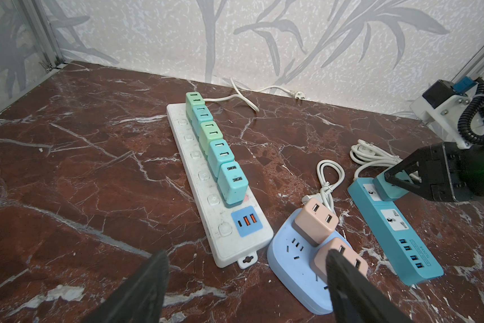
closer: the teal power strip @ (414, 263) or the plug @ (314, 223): the plug
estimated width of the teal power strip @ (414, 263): 6.0 centimetres
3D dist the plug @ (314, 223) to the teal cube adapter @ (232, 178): 11.2 centimetres
